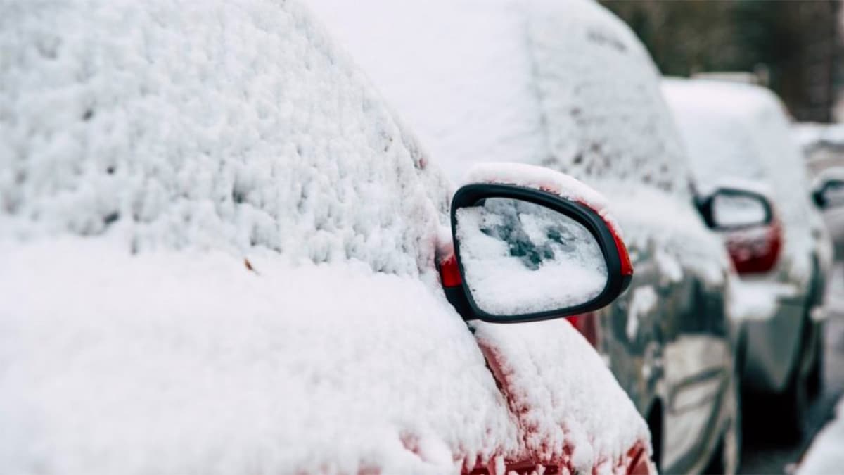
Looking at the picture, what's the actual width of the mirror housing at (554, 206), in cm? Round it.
20
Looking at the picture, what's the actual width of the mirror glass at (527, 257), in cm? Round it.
18
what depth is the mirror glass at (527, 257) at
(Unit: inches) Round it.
81
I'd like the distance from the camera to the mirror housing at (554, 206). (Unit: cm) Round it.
204
